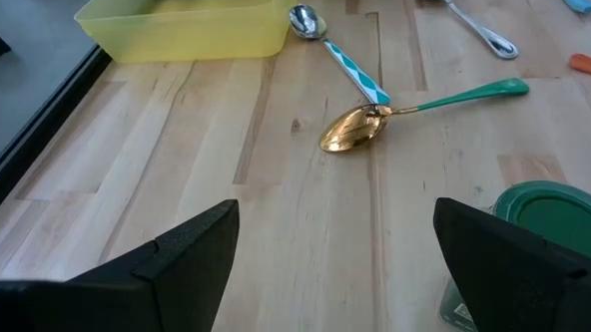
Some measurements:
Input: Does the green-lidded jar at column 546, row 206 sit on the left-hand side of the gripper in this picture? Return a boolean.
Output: False
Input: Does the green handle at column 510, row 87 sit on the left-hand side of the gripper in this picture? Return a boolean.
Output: False
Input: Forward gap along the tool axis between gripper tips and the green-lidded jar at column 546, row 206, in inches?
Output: 0.4 inches.
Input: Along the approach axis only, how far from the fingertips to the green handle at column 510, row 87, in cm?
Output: 19.8 centimeters.
